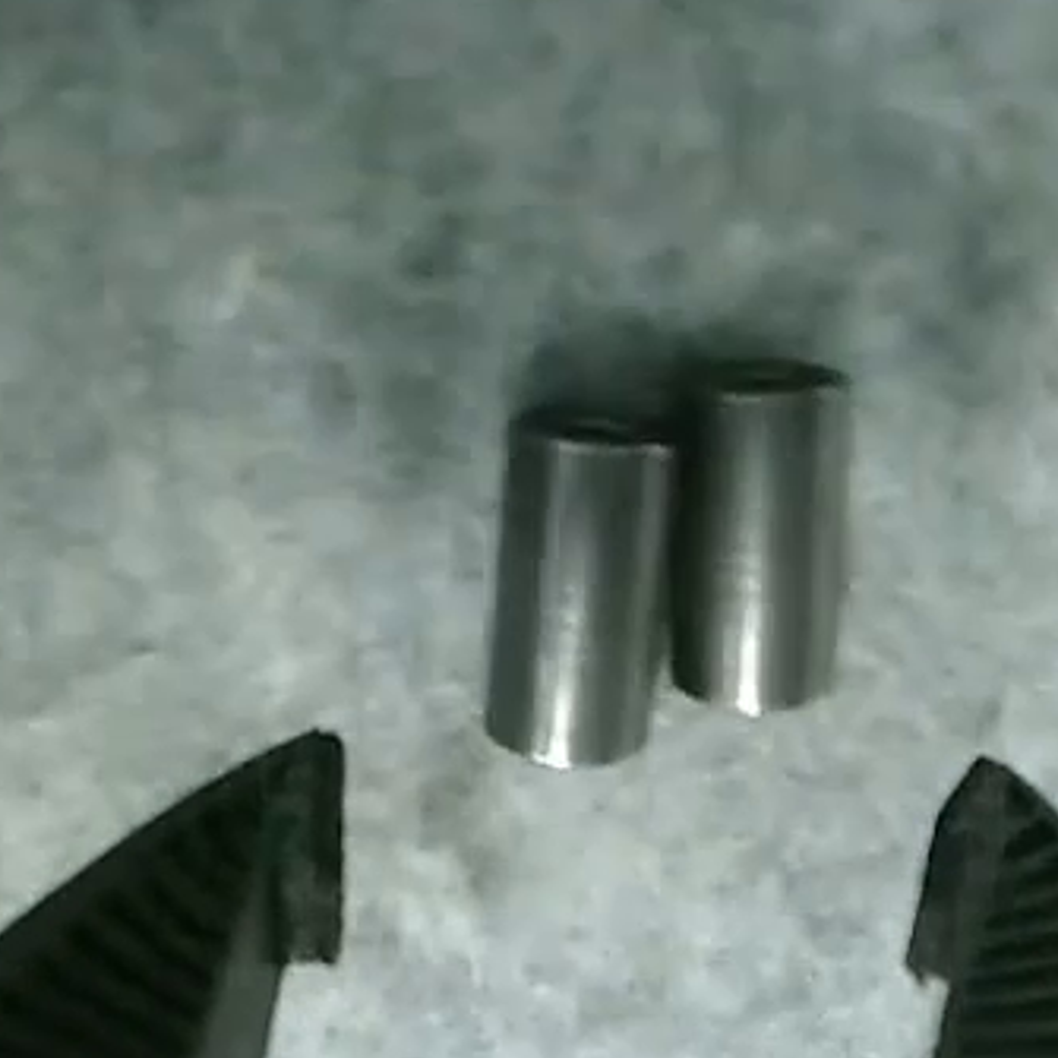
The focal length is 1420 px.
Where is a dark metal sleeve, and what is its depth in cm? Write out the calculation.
Pixel: (579, 626)
Opposite edges: (566, 766), (592, 417)
Apparent span = √((592 − 566)² + (766 − 417)²) = 350 px
True span ≈ 3.6 cm
Distance from the camera = focal length × true span ÷ apparent span = 1420 × 3.6 ÷ 350 = 14.6 cm
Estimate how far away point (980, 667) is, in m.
0.171
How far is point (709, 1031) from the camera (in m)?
0.177
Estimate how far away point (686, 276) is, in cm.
14.9
